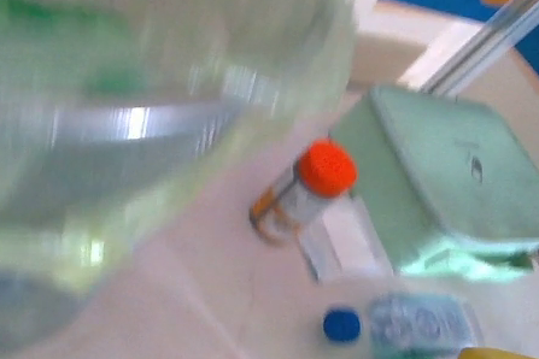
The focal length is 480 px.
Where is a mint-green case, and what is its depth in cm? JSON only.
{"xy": [461, 204], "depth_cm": 50.6}
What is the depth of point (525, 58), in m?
0.732
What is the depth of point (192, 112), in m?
0.116
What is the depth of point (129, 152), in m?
0.120
